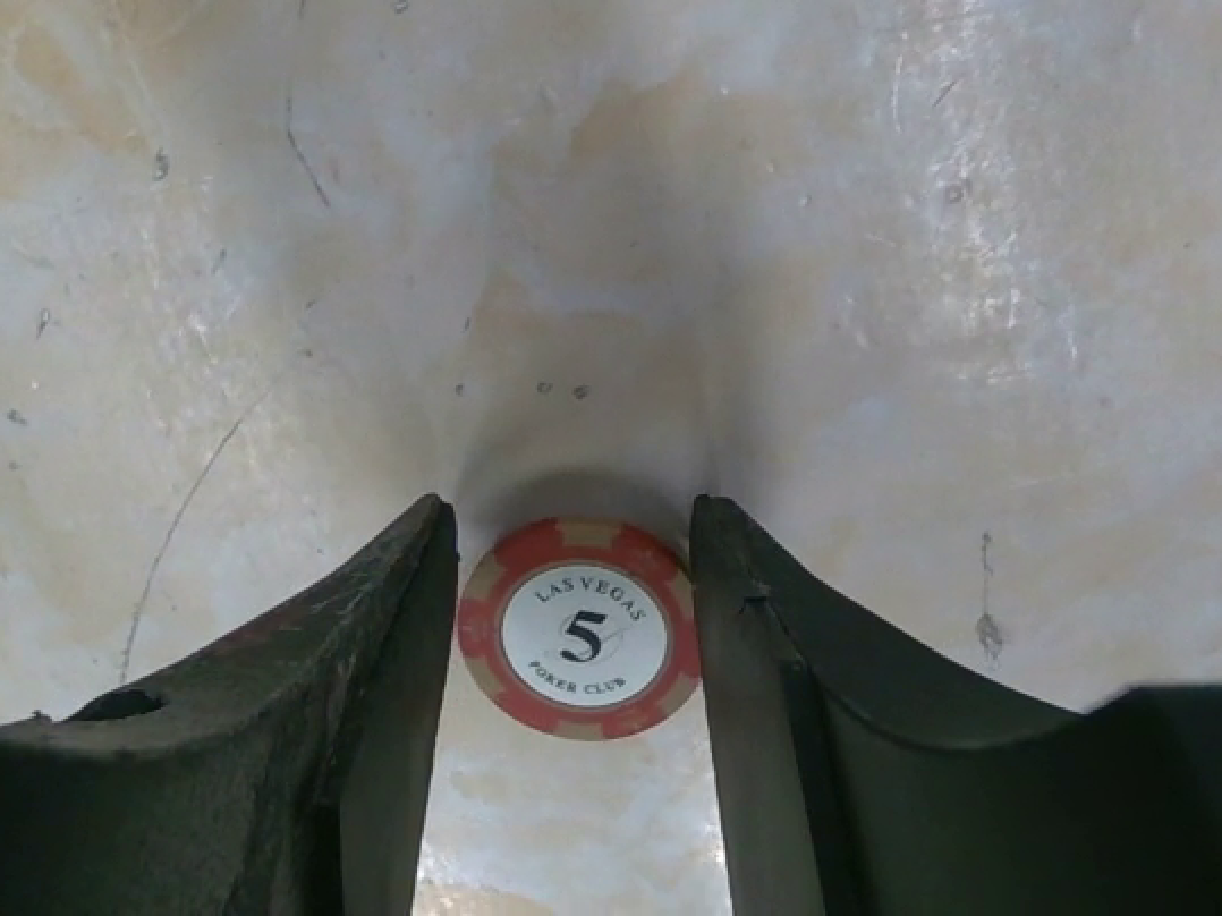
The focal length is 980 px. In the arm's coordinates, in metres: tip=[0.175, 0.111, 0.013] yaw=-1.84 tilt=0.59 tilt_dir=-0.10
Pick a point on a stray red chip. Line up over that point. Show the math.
Stray red chip: at (572, 615)
Where the gripper would land: (580, 506)
Gap right in the picture ≈ -0.001 m
Gap up in the picture ≈ -0.017 m
Picture right, in the arm's axes = (cos(yaw), sin(yaw)) = (cos(-1.84), sin(-1.84)) = (-0.266, -0.964)
Picture up, in the arm's axes = (-sin(yaw), cos(yaw)) = (0.964, -0.266)
Move = gap right × picture right + gap up × picture up = -0.001 × (-0.266, -0.964) + (-0.017) × (0.964, -0.266) = (-0.016, 0.005) m
Goal = tip + move = (0.175, 0.111) + (-0.016, 0.005) = (0.159, 0.116) m
Distance to move = √((-0.016)² + 0.005²) = 0.017 m
Already lined up (within 0.02 m)? 0.017 < 0.02, so yes
